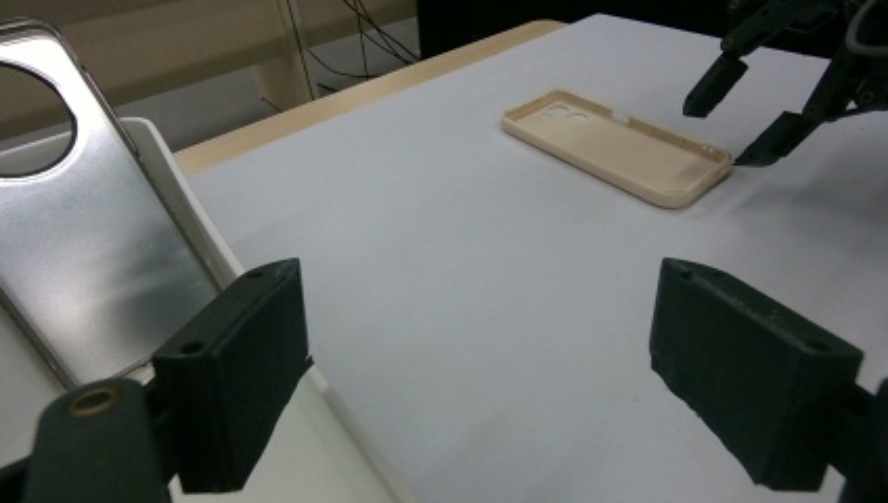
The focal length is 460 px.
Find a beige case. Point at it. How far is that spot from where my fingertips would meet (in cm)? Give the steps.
Where the fingertips would meet: at (482, 282), depth ~ 11.4 cm
Beige case: at (664, 166), depth ~ 33.8 cm
Forward = object depth - fingertip depth = 33.8 - 11.4 = 22.4 cm
Right of the fingertips ~ 15.6 cm
Down from the fingertips ~ -7.1 cm
Total distance = sqrt(forward**2 + right**2 + down**2) = sqrt(22.4**2 + 15.6**2 + (-7.1)**2) = 28.2 cm
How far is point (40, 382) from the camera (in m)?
0.21
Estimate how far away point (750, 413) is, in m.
0.07
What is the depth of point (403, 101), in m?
0.45
